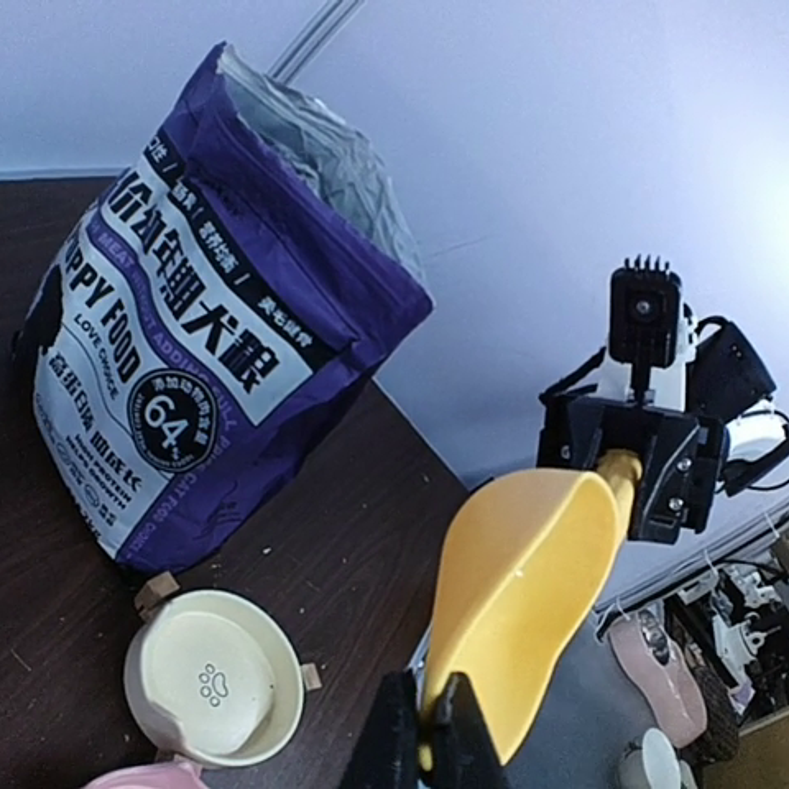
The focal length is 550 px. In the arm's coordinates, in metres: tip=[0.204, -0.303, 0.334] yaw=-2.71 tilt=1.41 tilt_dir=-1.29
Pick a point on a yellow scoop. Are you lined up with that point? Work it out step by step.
Yellow scoop: pixel (523, 535)
Spot straight below the gripper: below the image
Gap right in the image ≈ 0.012 m
Gap up in the image ≈ 0.035 m
Image right, in the arm's axes = (cos(yaw), sin(yaw)) = (cos(-2.71), sin(-2.71)) = (-0.908, -0.418)
Image up, in the arm's axes = (-sin(yaw), cos(yaw)) = (0.418, -0.908)
Move = gap right · image right + gap up · image up = 0.012 · (-0.908, -0.418) + 0.035 · (0.418, -0.908) = (0.004, -0.037) m
Target = tip + move = (0.204, -0.303) + (0.004, -0.037) = (0.208, -0.340) m
Length of the move = √(0.004² + (-0.037)²) = 0.037 m
Lined up (within 0.02 m)? 0.037 ≥ 0.02, so no
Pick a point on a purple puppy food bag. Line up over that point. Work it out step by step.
Purple puppy food bag: pixel (212, 319)
Spot straight below the gripper: below the image
Gap right in the image ≈ -0.063 m
Gap up in the image ≈ 0.204 m
Image right, in the arm's axes = (cos(yaw), sin(yaw)) = (cos(-2.71), sin(-2.71)) = (-0.908, -0.418)
Image up, in the arm's axes = (-sin(yaw), cos(yaw)) = (0.418, -0.908)
Move = gap right · image right + gap up · image up = -0.063 · (-0.908, -0.418) + 0.204 · (0.418, -0.908) = (0.142, -0.159) m
Target = tip + move = (0.204, -0.303) + (0.142, -0.159) = (0.346, -0.462) m
Length of the move = √(0.142² + (-0.159)²) = 0.213 m
Lined up already (within 0.02 m)? 0.213 ≥ 0.02, so no
